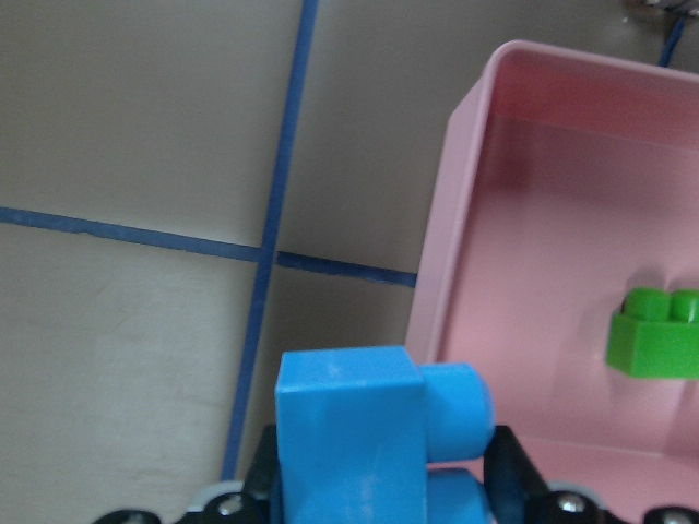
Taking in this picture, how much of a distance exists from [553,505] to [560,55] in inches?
8.30

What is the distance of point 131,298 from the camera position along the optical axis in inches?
13.65

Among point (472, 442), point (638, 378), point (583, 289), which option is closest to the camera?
point (472, 442)

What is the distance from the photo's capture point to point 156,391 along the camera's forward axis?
0.354 meters

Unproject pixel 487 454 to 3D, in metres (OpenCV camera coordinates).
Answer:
(0.039, 0.054, 0.144)

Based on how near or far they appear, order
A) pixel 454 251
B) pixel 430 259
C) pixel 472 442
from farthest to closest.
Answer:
1. pixel 430 259
2. pixel 454 251
3. pixel 472 442

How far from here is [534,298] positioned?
36.1 centimetres

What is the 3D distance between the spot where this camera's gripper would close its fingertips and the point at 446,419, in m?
0.027

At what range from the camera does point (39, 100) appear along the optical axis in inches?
13.02

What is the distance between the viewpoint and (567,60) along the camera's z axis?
24.7cm

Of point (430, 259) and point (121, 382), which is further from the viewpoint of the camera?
point (121, 382)

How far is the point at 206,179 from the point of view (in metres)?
0.342

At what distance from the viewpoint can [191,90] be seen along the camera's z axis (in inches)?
13.24

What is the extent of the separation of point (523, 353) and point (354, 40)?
0.247 metres

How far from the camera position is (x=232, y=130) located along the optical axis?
0.340m

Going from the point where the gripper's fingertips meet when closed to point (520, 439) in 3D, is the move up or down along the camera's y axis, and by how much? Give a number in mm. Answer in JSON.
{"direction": "down", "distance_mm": 70}

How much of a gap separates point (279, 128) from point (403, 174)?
3.55 inches

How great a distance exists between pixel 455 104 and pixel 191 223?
19.8cm

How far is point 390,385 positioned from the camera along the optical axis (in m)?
0.132

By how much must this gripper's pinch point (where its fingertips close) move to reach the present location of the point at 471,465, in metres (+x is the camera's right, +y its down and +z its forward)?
(0.035, 0.022, 0.041)

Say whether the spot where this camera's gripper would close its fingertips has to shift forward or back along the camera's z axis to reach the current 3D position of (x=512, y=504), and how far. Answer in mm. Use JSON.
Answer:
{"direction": "back", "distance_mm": 36}

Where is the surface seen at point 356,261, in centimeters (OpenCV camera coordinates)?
(0.3, -0.2, 35.4)

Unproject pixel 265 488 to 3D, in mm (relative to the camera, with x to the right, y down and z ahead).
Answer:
(-20, 52, 116)

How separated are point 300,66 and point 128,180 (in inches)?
5.46

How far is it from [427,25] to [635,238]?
209 mm

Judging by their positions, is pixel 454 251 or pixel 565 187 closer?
pixel 454 251

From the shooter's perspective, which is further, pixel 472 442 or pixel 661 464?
pixel 661 464
